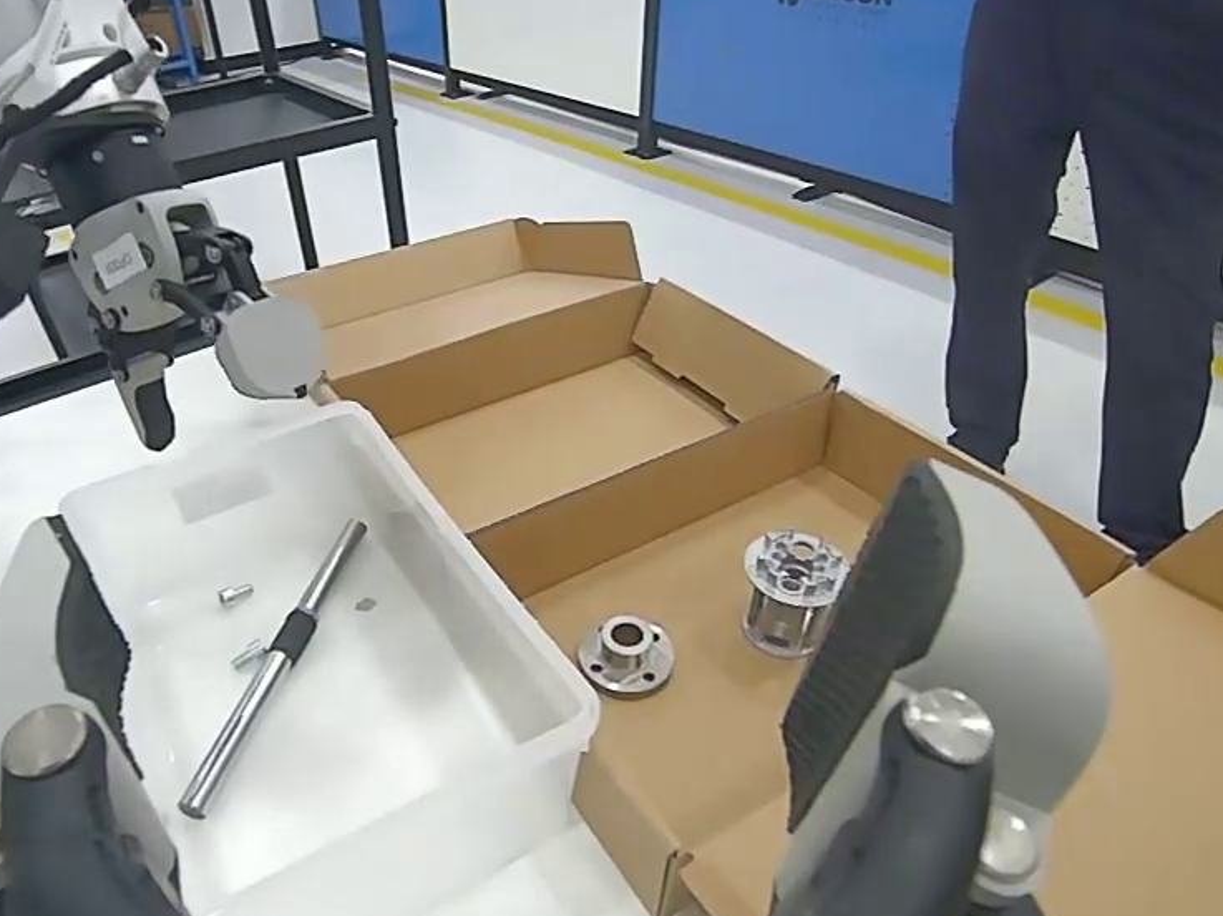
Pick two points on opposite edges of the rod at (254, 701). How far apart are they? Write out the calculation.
Physical size ≈ 20.6 cm
Endpoints: (187, 815), (362, 521)
Apparent size = √((362 − 187)² + (815 − 521)²) = 342 px
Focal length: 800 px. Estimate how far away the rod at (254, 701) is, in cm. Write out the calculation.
Depth = focal length × physical size / apparent size = 800 × 20.6 / 342 = 48.2 cm
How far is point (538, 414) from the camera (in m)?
0.690
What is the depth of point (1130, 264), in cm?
94.0
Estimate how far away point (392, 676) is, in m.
0.457
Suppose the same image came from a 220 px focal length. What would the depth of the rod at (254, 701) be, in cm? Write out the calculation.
Depth = focal length × physical size / apparent size = 220 × 20.6 / 342 = 13.3 cm
